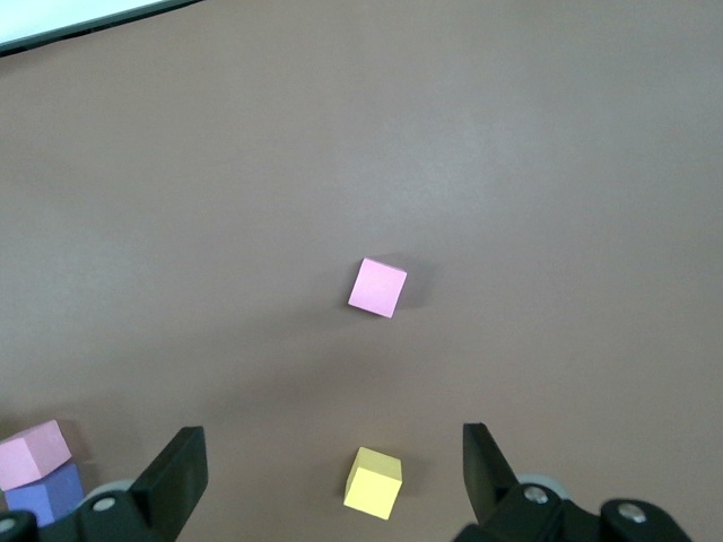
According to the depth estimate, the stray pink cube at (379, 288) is 56.3 centimetres from the camera.
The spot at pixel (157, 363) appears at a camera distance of 63.9 centimetres.
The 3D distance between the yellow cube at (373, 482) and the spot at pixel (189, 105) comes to 57.6 centimetres.
